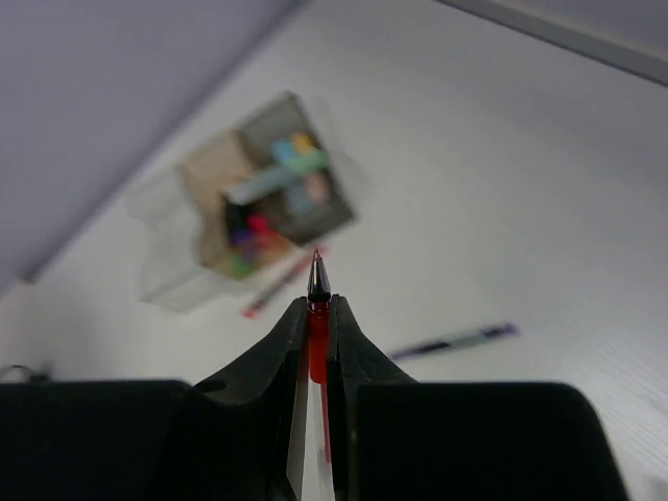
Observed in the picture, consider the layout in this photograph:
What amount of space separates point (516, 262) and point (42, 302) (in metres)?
0.636

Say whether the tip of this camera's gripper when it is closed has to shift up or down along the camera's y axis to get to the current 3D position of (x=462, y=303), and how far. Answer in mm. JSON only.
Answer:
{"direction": "down", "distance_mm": 26}

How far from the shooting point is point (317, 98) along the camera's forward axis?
541 millimetres

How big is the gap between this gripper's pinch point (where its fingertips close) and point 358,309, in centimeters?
26.3

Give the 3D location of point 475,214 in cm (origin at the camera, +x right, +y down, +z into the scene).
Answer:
(13.6, -3.8, 40.1)

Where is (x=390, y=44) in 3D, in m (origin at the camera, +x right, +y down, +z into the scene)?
(0.071, -0.270, 0.530)

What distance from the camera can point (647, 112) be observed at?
14.81 inches

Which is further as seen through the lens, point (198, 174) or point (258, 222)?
point (198, 174)

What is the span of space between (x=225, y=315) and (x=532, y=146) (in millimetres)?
368

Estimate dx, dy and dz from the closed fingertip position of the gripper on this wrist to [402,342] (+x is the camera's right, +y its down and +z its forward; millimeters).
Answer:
(66, 63, 231)

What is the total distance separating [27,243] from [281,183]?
0.447 m

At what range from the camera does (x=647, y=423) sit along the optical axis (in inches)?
11.54

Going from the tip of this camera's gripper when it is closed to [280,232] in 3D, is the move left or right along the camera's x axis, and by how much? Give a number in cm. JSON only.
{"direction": "left", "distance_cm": 5.1}

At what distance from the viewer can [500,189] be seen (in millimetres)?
401

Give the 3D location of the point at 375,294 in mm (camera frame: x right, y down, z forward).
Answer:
(39, 41, 408)

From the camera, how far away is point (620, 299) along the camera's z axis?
0.328m

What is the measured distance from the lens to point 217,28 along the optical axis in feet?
1.943

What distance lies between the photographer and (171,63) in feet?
1.917

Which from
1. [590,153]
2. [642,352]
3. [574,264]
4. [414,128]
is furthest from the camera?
[414,128]

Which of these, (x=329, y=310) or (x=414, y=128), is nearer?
(x=329, y=310)

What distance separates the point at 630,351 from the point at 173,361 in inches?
17.41

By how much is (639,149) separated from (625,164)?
0.059ft

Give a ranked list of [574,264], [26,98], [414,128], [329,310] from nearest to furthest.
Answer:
[329,310] → [574,264] → [414,128] → [26,98]

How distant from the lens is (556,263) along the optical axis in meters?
0.356

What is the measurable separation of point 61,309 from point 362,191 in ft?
1.500

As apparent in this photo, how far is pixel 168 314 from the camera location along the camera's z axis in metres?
0.498

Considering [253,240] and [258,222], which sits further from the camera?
[258,222]
